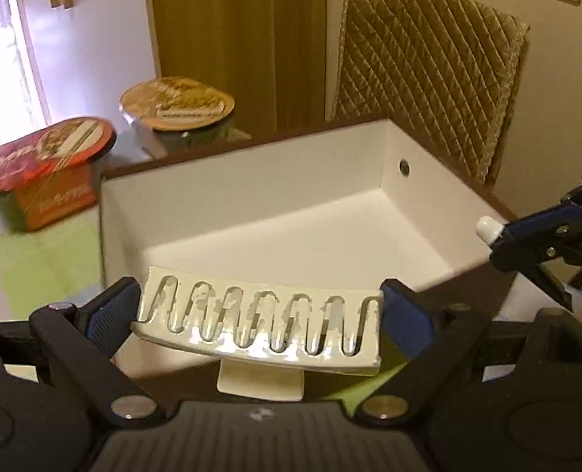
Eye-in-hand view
How far back from the lens is the spot at x=526, y=122 (mm)?
804
the depth at the spot at x=530, y=59 (mm)?
728
How far is it from the spot at x=530, y=59 over to the spot at x=212, y=295 (mm)?
874
dist the spot at x=278, y=321 to the spot at x=351, y=364 (mm)?
26
Which is farther away in this picture, the spot at x=278, y=321 or the spot at x=89, y=206?
spot at x=89, y=206
Need to know the nearer one: the spot at x=516, y=5 or the spot at x=351, y=364.
spot at x=351, y=364
